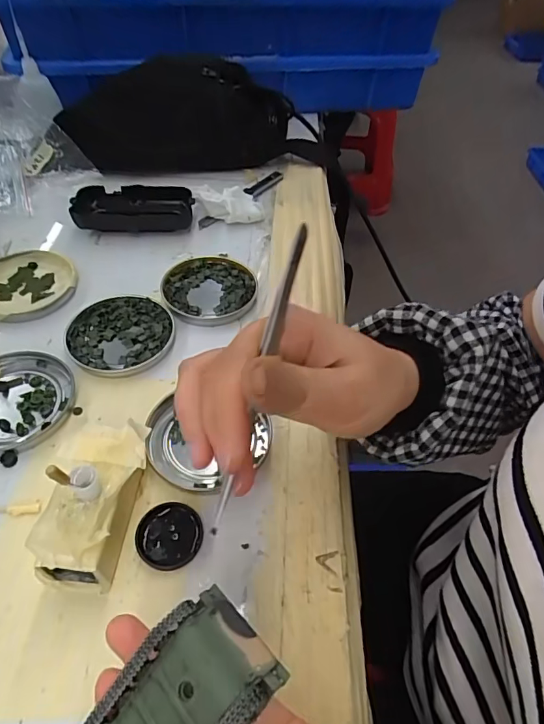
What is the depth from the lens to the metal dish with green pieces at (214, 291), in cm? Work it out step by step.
Edges: (160, 290), (257, 290)
Actual span across the line of sight ≈ 8.2 cm
Apparent span = 257 − 160 = 97 px
Focal length ≈ 460 px
Depth = focal length × actual span / apparent span = 460 × 8.2 / 97 = 38.9 cm
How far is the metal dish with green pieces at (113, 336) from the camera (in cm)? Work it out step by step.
Edges: (64, 336), (174, 336)
Actual span across the line of sight ≈ 8.4 cm
Apparent span = 174 − 64 = 110 px
Depth = focal length × actual span / apparent span = 460 × 8.4 / 110 = 35.1 cm
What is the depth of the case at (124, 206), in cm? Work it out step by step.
Edges: (69, 209), (192, 209)
Actual span across the line of sight ≈ 11.9 cm
Apparent span = 192 − 69 = 123 px
Depth = focal length × actual span / apparent span = 460 × 11.9 / 123 = 44.5 cm
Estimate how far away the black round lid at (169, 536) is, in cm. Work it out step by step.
Edges: (170, 501), (170, 571)
Actual span across the line of sight ≈ 3.9 cm
Apparent span = 571 − 501 = 70 px
Depth = focal length × actual span / apparent span = 460 × 3.9 / 70 = 25.6 cm
